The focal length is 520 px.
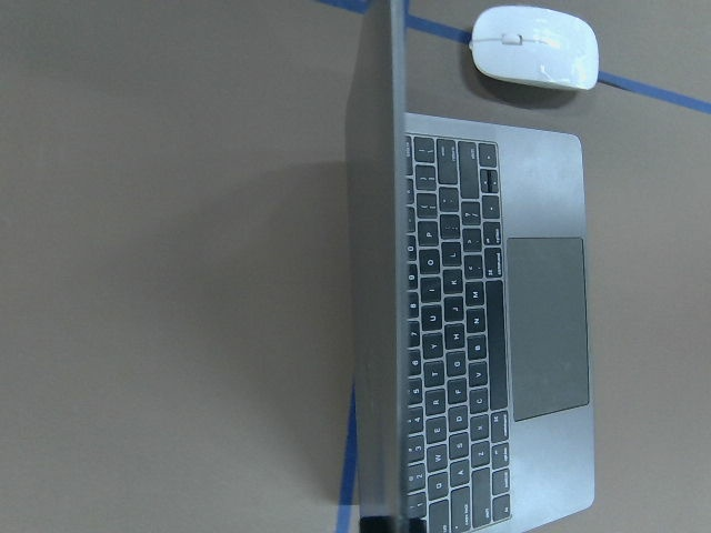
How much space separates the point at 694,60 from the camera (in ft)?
1.530

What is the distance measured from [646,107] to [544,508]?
0.345 m

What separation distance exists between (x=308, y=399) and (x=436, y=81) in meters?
0.260

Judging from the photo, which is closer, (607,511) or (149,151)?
(149,151)

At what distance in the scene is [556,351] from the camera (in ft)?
1.248

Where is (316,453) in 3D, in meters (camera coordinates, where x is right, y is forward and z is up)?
(-0.028, 0.367, -0.132)

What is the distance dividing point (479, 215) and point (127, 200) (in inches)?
9.30

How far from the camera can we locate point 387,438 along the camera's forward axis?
0.166 m

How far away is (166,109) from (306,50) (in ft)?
0.357

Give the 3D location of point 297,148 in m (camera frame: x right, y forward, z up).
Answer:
(-0.042, 0.372, 0.087)

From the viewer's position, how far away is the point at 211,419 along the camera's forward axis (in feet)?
1.147

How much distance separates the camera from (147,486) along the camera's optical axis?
1.109 feet

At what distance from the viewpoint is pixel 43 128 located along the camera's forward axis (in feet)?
1.081

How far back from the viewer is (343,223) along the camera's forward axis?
1.243 ft

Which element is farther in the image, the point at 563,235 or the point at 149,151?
the point at 563,235

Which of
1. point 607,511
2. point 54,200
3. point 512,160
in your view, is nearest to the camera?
point 54,200

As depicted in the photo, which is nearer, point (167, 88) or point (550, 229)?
point (167, 88)

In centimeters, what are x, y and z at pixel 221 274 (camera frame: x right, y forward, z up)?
(-9.2, 35.5, -0.4)

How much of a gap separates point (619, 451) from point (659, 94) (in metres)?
0.311

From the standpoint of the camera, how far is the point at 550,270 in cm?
37.9

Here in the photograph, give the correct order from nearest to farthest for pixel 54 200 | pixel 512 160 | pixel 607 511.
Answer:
1. pixel 54 200
2. pixel 512 160
3. pixel 607 511

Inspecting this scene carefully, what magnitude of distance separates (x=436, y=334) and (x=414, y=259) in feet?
0.172

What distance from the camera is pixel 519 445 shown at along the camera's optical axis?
36.4cm
